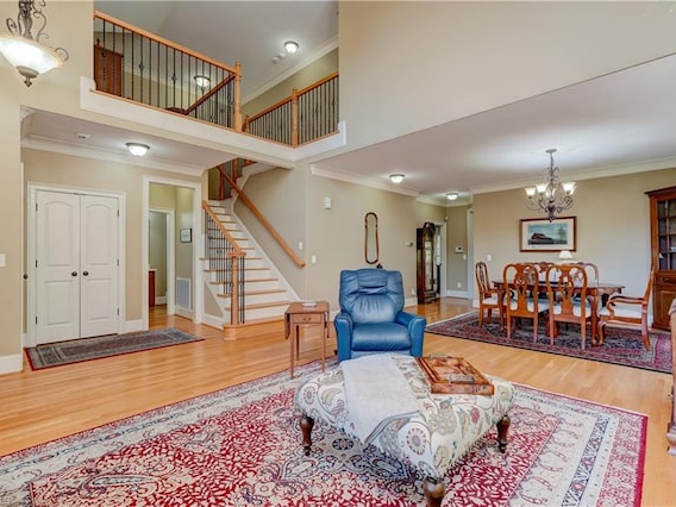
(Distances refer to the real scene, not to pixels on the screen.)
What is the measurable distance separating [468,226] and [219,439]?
867cm

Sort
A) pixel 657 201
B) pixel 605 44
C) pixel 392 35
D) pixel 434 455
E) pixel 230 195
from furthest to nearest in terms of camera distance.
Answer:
pixel 230 195, pixel 657 201, pixel 392 35, pixel 605 44, pixel 434 455

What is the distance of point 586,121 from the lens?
3.93 metres

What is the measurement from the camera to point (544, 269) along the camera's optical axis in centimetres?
463

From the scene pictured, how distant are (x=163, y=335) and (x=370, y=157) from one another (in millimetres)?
4067

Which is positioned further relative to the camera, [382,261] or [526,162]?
[382,261]

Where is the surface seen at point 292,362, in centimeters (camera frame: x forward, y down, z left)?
(330, 104, 43)

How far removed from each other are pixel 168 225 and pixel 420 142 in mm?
5332

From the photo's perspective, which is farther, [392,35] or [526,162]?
[526,162]

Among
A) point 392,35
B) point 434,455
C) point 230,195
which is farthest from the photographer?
point 230,195

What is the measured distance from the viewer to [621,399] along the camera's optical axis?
278 centimetres

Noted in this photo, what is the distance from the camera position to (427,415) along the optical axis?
1.59 m

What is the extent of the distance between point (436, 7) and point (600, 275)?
5198 mm

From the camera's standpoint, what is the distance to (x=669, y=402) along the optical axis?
2680 mm

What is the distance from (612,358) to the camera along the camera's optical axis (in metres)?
3.80

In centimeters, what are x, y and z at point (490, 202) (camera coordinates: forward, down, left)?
(753, -110, -333)

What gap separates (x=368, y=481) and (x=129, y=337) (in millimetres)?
4413

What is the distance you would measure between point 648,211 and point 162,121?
740 cm

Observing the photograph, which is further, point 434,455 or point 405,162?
point 405,162

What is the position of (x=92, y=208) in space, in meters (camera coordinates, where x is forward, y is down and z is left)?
(5.00, -0.64, 3.52)

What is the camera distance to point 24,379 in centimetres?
332

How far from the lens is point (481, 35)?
12.0 feet

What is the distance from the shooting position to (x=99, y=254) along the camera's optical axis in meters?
5.06
